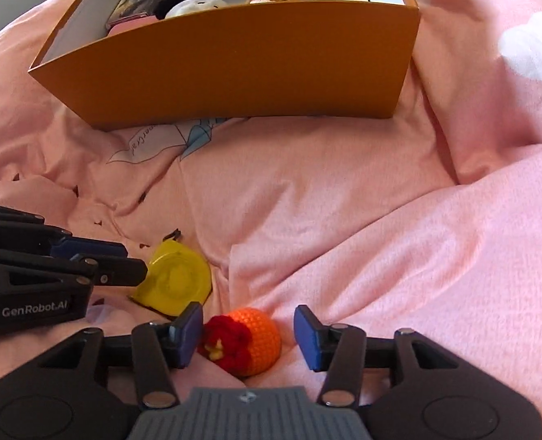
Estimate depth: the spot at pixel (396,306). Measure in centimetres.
14.2

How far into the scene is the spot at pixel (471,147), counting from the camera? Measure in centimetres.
18.0

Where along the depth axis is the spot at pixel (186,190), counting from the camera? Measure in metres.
0.231

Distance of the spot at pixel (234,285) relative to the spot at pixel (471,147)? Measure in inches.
7.6

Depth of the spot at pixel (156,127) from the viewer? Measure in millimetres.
256

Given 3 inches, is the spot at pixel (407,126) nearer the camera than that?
no

